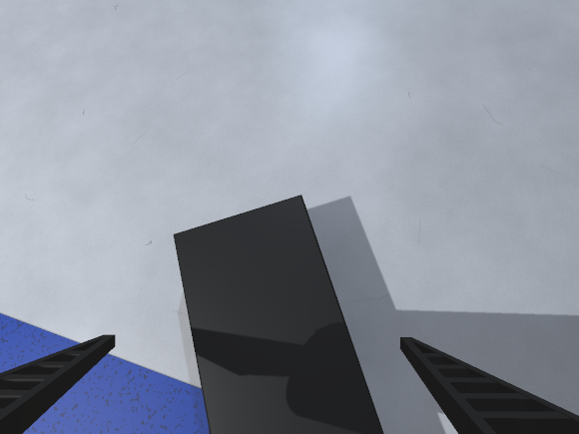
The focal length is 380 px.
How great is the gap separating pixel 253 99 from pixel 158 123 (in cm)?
5.9

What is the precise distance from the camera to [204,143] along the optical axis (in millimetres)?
220

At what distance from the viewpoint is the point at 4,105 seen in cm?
24.6

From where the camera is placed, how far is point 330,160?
20.8 centimetres

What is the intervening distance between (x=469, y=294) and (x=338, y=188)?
0.081 meters

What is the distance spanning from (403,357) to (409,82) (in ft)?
0.503

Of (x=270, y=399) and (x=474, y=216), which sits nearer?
(x=270, y=399)

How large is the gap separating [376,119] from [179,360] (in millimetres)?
163

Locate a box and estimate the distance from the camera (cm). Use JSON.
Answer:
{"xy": [272, 330], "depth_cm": 15.0}

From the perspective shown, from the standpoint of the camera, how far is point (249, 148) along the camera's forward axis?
21.6 centimetres

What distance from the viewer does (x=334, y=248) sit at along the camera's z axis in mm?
189

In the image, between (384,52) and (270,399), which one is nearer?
(270,399)

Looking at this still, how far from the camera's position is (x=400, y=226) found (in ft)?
0.622

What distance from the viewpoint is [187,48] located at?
249 mm

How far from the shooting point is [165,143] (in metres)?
0.223

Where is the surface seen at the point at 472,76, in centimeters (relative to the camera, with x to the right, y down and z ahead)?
(10.7, -8.2, 21.9)

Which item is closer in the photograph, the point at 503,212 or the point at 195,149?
the point at 503,212

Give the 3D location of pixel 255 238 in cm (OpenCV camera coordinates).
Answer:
(-1.5, 1.0, 16.5)
